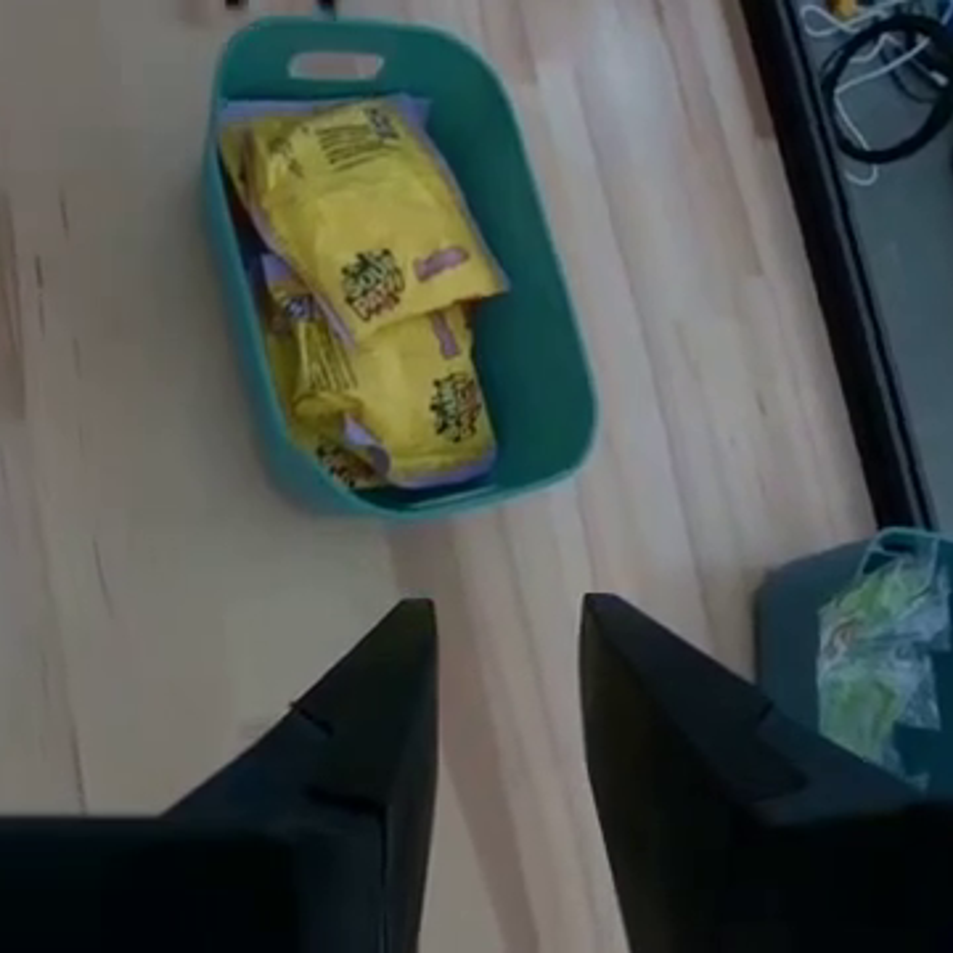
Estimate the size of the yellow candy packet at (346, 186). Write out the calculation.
Real size ≈ 7.2 cm
Opposite edges: (311, 117), (412, 315)
Apparent size = √((412 − 311)² + (315 − 117)²) = 222 px
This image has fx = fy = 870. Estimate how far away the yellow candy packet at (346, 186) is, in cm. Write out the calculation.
Depth = focal length × real size ÷ apparent size = 870 × 7.2 ÷ 222 = 28.2 cm
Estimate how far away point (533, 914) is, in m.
0.304
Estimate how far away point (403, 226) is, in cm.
27.6
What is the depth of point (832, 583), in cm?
34.7
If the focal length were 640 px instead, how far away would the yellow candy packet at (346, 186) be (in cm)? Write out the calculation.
Depth = focal length × real size ÷ apparent size = 640 × 7.2 ÷ 222 = 20.8 cm
